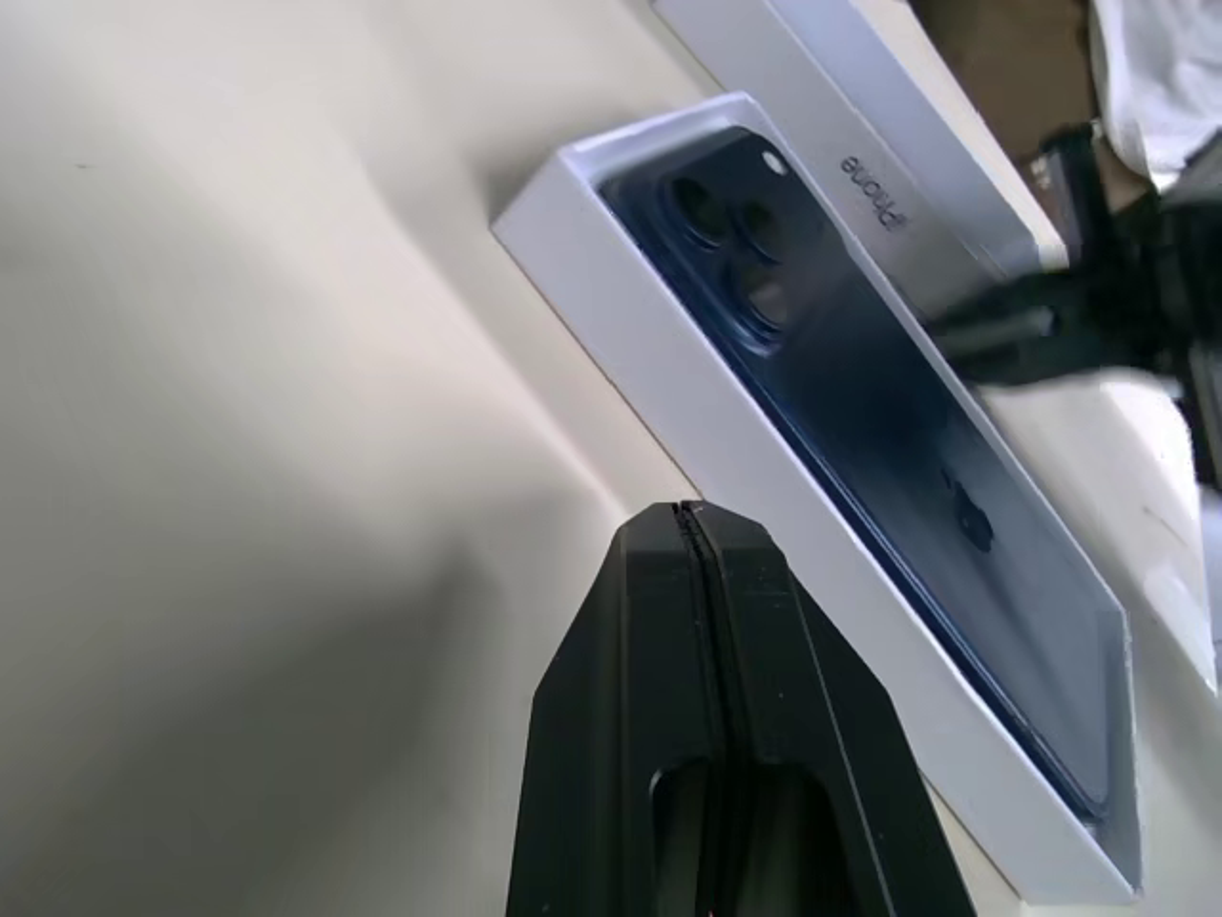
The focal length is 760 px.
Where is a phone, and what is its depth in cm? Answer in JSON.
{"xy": [749, 249], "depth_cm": 14.8}
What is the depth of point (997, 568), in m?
0.159
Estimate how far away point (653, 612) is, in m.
0.069
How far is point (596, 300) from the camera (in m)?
0.132
